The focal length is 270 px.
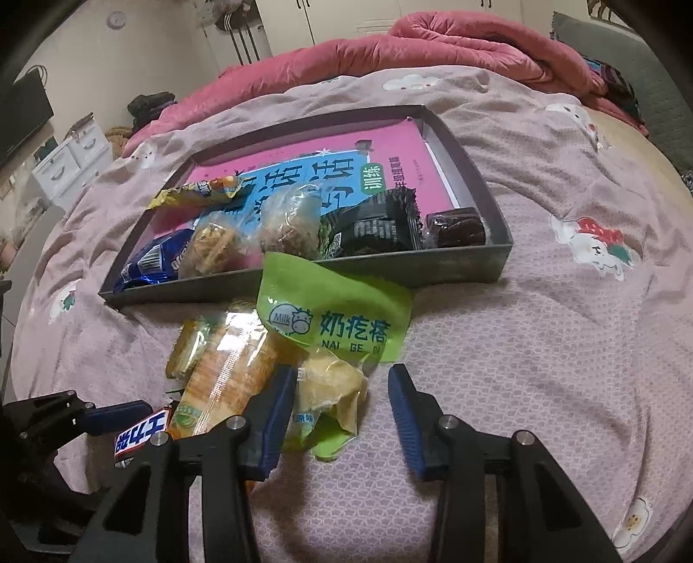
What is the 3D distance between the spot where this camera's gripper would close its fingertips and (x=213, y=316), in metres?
0.082

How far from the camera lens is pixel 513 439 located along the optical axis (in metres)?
0.062

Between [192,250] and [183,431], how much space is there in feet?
0.344

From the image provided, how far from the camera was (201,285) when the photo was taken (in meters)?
0.138

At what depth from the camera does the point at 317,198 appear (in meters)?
0.148

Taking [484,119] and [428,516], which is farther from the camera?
[484,119]

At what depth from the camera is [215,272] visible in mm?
137

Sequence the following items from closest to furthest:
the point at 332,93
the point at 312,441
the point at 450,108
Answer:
the point at 312,441 → the point at 450,108 → the point at 332,93

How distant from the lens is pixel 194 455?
2.38 inches

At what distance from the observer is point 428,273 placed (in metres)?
0.126

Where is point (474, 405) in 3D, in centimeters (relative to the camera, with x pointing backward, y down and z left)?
(-10.0, 4.5, -5.7)

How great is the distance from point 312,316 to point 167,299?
0.116 meters

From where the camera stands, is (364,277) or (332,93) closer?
(364,277)

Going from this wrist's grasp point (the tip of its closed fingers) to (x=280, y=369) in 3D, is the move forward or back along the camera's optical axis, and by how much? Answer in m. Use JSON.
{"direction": "back", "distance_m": 0.024}

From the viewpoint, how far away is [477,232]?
12.3 centimetres

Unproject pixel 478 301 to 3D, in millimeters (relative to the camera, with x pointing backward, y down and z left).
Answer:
(-126, -1, -70)

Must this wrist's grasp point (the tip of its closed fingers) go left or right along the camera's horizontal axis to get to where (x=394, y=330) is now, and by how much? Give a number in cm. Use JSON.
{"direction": "right", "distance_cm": 2.4}

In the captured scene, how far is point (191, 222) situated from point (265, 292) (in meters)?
0.185

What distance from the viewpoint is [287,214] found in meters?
0.140

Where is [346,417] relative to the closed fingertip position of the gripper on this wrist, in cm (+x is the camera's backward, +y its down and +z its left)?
(2.4, 1.2, 0.0)

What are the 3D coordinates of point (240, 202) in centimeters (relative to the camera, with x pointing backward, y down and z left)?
(-22.0, -9.3, 9.5)

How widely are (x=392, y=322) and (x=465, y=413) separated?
56 mm

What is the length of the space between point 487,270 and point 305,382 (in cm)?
10.3

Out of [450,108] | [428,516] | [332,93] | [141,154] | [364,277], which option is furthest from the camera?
[141,154]

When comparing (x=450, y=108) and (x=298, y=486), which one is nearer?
(x=298, y=486)

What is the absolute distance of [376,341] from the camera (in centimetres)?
12.5

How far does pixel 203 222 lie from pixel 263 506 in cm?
16.4
